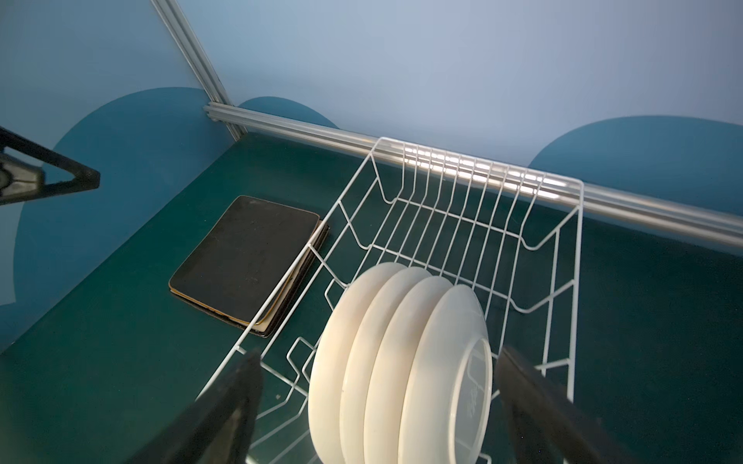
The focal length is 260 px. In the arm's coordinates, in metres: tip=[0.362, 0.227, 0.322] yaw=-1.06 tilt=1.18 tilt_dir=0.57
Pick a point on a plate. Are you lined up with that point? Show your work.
Plate: pixel (339, 334)
Going straight down, the gripper lands at: (396, 412)
Error right in the picture ≈ -0.046 m
Error up in the picture ≈ 0.050 m
Picture right, in the arm's axes = (cos(yaw), sin(yaw)) = (cos(-1.06), sin(-1.06)) = (0.489, -0.872)
Picture up, in the arm's axes = (-sin(yaw), cos(yaw)) = (0.872, 0.489)
Move = error right × picture right + error up × picture up = -0.046 × (0.489, -0.872) + 0.050 × (0.872, 0.489) = (0.021, 0.065) m
Target = tip + move = (0.362, 0.227) + (0.021, 0.065) = (0.383, 0.292) m
Distance to move = √(0.021² + 0.065²) = 0.068 m
Lined up (within 0.02 m)? 0.068 ≥ 0.02, so no
